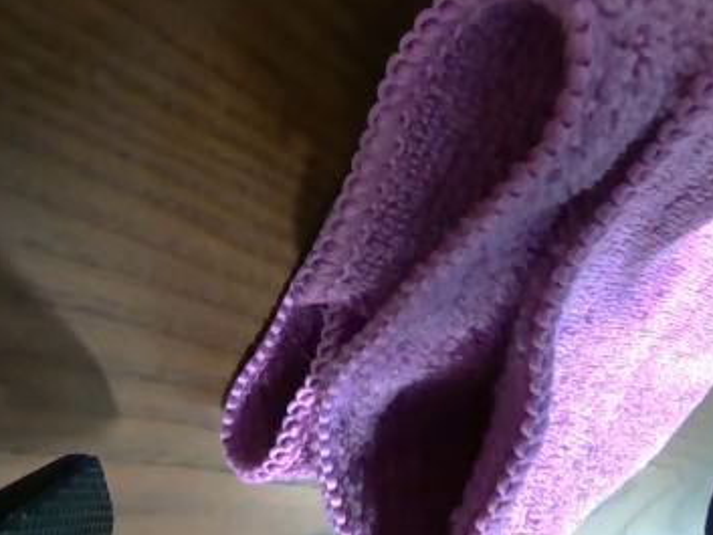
According to the wrist camera, the purple cloth at (x=633, y=150) sits relative to the claw's center line at 1.9 inches up.
I need to move sideways to line up with the purple cloth at (x=633, y=150), and the move is 1.1 inches right.
The gripper's remaining advance to be level with the purple cloth at (x=633, y=150) is 0.2 inches.
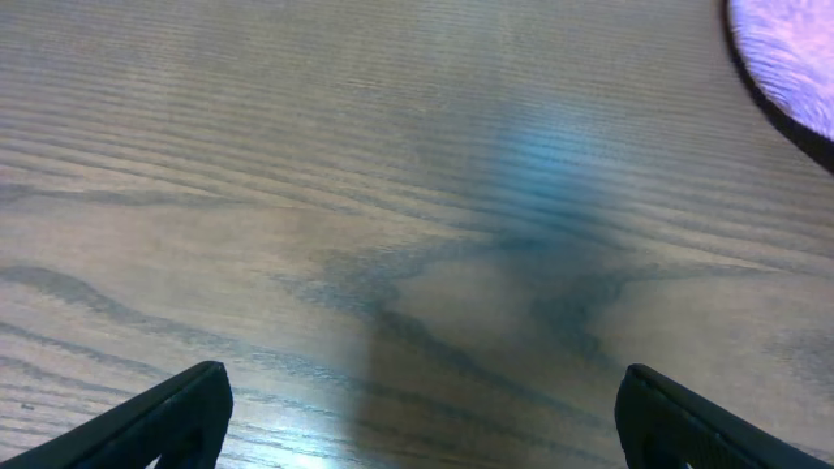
According to the wrist camera, the purple cloth at (x=783, y=28) sits relative to the claw's center line at 2.9 inches up.
I need to move sideways to line up with the purple cloth at (x=783, y=28), and the move is 8.3 inches right.
The gripper's remaining advance to be level with the purple cloth at (x=783, y=28) is 7.9 inches.
